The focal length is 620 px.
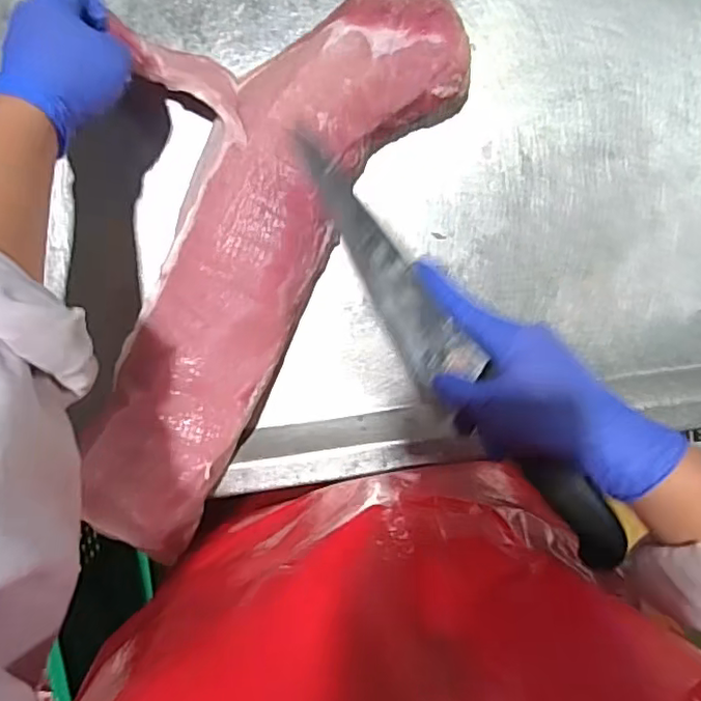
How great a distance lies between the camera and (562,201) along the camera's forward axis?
0.526 metres

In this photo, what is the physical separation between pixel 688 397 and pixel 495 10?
1.204 feet

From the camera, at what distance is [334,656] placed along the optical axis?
25.1 cm

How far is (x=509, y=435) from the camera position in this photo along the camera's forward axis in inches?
14.53

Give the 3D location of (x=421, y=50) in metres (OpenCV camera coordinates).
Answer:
(0.054, -0.227, 0.460)

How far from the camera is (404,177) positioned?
0.523 m

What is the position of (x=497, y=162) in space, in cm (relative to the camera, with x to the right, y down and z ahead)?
(12.6, -16.1, 52.0)

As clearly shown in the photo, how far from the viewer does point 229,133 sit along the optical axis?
46.7 centimetres

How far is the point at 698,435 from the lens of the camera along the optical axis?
4.687ft

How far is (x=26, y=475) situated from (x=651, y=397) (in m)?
0.470

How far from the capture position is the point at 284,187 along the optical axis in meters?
0.467

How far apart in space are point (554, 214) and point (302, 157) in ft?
0.736

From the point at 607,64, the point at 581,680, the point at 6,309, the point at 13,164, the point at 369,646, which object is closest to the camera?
the point at 581,680

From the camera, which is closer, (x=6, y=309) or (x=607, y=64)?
(x=6, y=309)

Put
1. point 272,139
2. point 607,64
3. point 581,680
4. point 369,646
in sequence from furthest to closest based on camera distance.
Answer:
point 607,64
point 272,139
point 369,646
point 581,680

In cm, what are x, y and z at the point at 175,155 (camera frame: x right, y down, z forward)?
(-14.7, -16.5, 52.4)

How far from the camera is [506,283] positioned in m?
0.530

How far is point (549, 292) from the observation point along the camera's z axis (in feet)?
1.741

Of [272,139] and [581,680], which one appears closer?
[581,680]

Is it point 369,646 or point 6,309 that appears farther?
point 6,309

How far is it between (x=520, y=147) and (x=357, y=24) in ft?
0.551

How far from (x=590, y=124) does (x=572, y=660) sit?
0.440m

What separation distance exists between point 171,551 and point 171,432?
0.290ft
